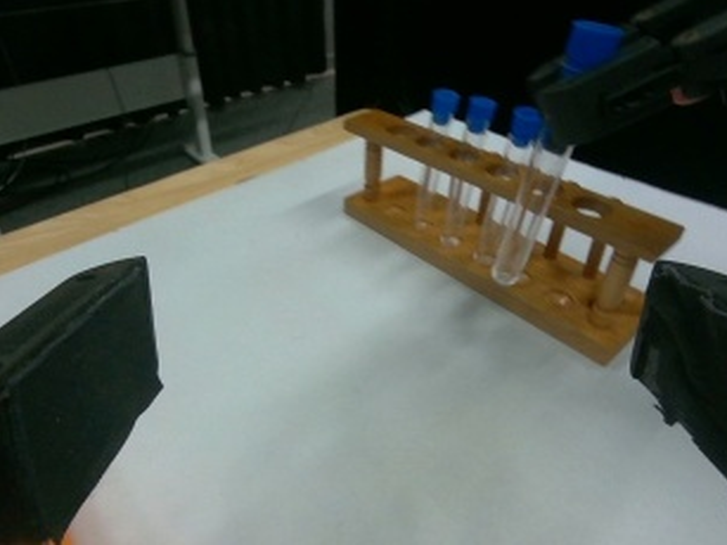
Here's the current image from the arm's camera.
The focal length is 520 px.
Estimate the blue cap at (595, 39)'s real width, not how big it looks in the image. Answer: 1.5 cm
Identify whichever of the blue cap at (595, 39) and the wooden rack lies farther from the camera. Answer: the wooden rack
